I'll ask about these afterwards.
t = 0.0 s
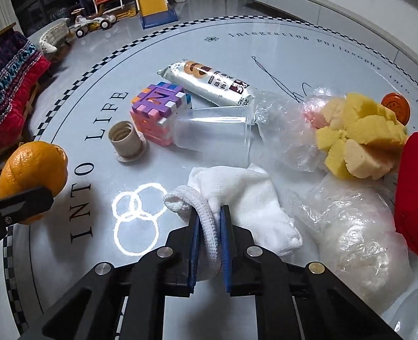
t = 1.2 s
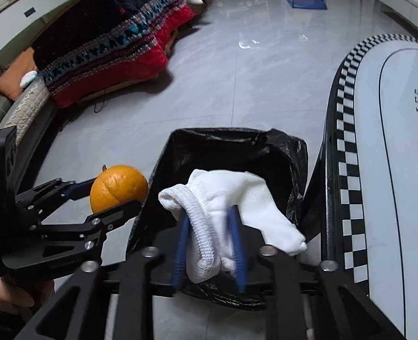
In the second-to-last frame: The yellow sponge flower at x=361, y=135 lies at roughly 93 millimetres from the camera.
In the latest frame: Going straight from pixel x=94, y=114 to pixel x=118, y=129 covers 363 millimetres.
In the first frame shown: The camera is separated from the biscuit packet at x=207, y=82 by 192 millimetres.
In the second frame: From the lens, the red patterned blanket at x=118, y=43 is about 787 millimetres away.
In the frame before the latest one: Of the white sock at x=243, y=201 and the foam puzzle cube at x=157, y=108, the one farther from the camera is the foam puzzle cube.
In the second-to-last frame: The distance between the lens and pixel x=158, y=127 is 158 millimetres.
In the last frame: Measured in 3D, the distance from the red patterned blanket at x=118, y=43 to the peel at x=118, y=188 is 957 millimetres.
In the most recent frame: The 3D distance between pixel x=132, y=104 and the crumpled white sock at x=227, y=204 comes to 1096 millimetres.
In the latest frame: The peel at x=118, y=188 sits 174 millimetres from the camera.
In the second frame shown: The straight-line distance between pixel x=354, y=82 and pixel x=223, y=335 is 620 millimetres.
